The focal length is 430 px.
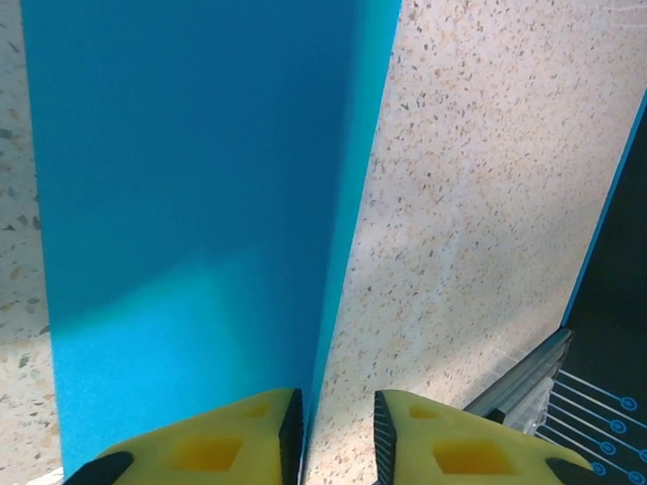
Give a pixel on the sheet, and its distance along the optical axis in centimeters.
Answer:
(200, 206), 11.5 centimeters

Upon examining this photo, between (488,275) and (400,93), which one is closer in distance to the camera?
(400,93)

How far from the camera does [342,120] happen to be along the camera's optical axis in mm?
143

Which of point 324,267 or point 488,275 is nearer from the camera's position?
point 324,267

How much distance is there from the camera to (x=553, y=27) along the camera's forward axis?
229 millimetres

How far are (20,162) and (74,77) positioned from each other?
0.020 meters

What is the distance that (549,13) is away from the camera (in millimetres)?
221

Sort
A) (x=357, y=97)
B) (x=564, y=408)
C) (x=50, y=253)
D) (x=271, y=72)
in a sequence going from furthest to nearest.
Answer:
1. (x=564, y=408)
2. (x=357, y=97)
3. (x=271, y=72)
4. (x=50, y=253)

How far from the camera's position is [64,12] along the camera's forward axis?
82 millimetres

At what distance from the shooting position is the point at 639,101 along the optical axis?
1.360 ft

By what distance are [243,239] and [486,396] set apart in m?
0.326

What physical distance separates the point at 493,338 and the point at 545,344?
0.660 feet

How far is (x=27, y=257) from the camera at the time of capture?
92mm

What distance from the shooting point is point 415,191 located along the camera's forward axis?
7.39 inches

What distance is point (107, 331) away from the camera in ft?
0.356

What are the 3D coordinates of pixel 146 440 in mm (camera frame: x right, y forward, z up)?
(-28, 67, -31)

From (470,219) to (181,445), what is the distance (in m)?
0.201

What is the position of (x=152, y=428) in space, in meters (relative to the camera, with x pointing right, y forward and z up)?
(-0.051, 0.127, -0.055)
